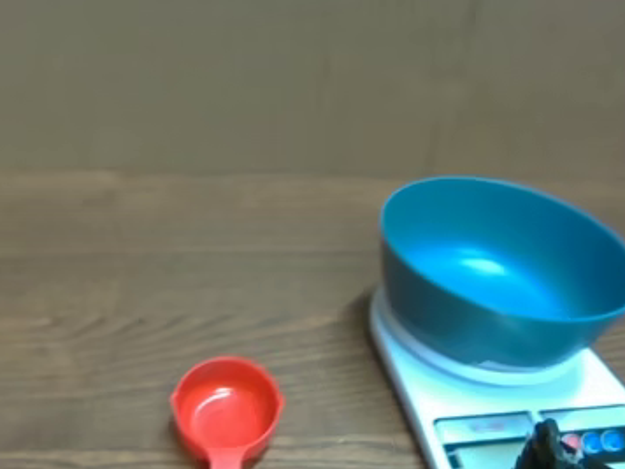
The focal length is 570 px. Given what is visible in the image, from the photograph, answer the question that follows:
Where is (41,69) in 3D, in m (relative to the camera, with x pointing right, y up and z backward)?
(-0.273, 0.166, -0.553)

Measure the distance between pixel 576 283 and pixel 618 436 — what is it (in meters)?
0.109

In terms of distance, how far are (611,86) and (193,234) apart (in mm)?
503

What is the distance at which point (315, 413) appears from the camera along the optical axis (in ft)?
1.230

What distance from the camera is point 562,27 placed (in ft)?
2.098

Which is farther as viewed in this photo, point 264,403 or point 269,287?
point 269,287

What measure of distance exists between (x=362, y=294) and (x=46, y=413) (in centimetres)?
26.5

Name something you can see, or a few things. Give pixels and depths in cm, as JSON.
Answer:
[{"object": "plain brown wall", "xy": [218, 48], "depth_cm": 57.8}]

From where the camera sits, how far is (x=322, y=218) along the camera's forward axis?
0.588 m

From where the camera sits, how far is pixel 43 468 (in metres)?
0.310

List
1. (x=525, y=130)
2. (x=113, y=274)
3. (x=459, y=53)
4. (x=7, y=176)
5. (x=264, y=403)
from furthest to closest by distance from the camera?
(x=525, y=130)
(x=459, y=53)
(x=7, y=176)
(x=113, y=274)
(x=264, y=403)

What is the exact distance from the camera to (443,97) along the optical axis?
2.151 ft

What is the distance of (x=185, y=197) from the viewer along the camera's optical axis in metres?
0.592

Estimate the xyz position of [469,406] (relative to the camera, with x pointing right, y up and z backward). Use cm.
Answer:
(9.9, -11.0, -36.9)

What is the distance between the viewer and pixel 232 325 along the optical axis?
0.435 meters

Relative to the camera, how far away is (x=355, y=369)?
41.4cm

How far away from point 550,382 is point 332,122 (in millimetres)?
362

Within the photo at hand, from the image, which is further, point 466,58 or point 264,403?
point 466,58
